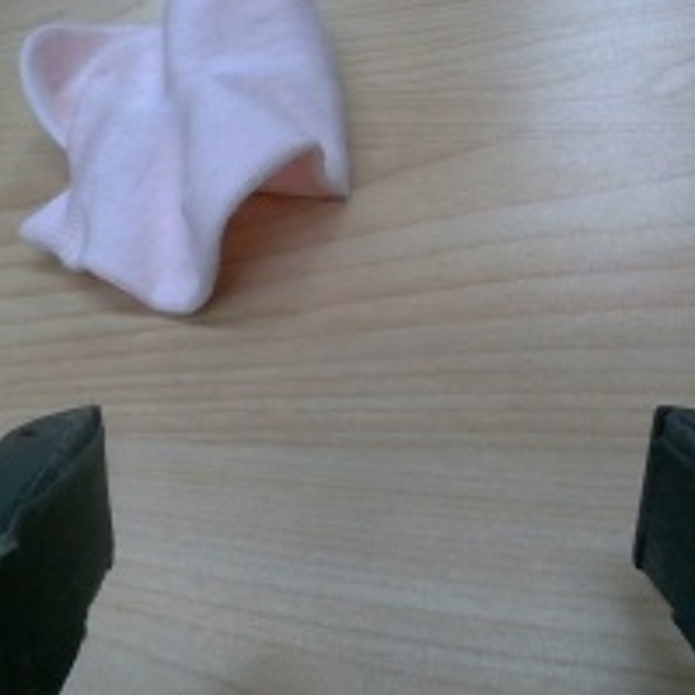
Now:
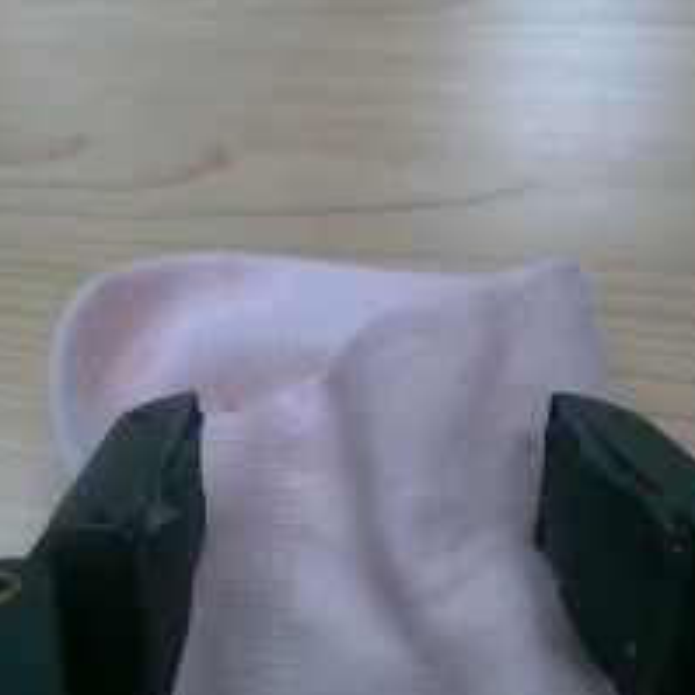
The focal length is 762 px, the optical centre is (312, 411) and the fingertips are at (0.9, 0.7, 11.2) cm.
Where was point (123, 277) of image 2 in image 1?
[62, 33]
